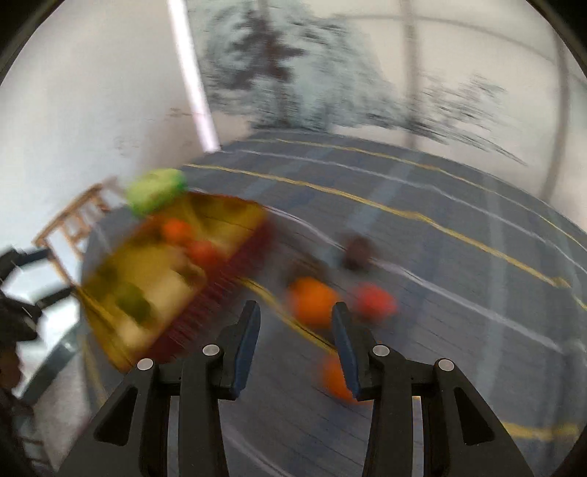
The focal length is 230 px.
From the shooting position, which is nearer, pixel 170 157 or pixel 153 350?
pixel 153 350

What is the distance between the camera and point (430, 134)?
1.770 feet

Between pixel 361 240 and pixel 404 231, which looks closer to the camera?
pixel 361 240

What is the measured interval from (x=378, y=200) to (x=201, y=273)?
275mm

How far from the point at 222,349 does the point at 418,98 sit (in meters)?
0.754

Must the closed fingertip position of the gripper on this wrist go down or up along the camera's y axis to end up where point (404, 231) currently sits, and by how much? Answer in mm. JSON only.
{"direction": "up", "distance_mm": 59}

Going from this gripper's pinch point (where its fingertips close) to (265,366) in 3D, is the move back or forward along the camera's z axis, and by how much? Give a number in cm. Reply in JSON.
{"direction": "forward", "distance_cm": 3.9}

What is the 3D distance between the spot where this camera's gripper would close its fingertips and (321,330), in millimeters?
73

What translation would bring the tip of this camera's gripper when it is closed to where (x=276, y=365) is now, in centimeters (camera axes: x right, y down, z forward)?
(-1.6, 5.9, 3.9)

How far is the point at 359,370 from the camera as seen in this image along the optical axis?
67 mm

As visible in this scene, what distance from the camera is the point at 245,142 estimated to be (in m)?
0.671

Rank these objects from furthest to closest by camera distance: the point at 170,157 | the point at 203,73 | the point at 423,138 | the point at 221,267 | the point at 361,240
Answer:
1. the point at 170,157
2. the point at 203,73
3. the point at 423,138
4. the point at 361,240
5. the point at 221,267

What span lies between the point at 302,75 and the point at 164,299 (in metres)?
0.806

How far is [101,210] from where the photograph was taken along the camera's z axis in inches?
26.75

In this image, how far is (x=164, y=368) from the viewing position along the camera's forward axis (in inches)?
2.62

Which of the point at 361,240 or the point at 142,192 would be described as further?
the point at 142,192

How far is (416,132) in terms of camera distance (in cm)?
56.5

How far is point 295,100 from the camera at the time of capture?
0.718m

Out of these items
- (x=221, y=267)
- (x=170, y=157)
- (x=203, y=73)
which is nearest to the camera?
(x=221, y=267)

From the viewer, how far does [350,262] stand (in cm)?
22.3

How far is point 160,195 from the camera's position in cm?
39.6

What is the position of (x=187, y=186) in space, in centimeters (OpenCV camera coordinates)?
(-24.6, -14.4, 46.5)

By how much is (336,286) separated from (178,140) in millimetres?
1203

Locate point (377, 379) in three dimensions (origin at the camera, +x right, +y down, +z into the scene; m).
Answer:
(0.028, 0.044, 0.063)

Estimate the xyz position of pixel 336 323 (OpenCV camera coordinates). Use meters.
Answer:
(0.020, 0.035, 0.100)

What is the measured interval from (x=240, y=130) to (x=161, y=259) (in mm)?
892

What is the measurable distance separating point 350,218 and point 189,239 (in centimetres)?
23.2
